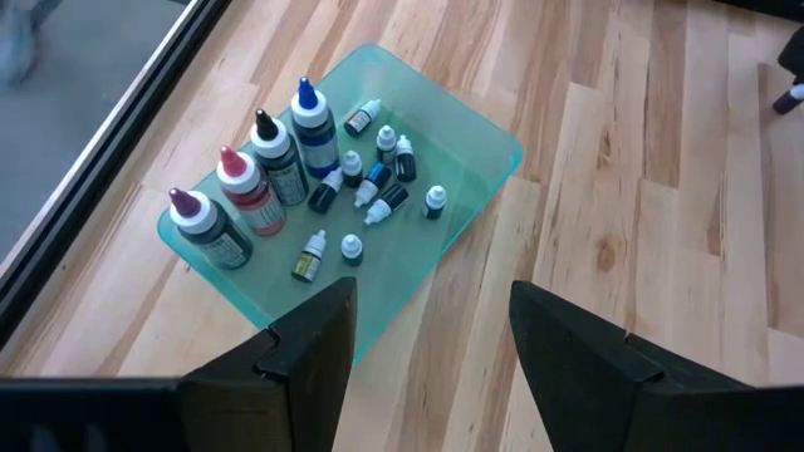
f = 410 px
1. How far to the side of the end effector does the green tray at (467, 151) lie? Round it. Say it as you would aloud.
right by five centimetres
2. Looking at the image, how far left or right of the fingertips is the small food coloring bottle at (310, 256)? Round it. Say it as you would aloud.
left by nine centimetres
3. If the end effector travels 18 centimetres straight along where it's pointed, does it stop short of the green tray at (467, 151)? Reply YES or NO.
YES
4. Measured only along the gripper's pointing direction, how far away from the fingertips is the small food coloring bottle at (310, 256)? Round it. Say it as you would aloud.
twenty-three centimetres
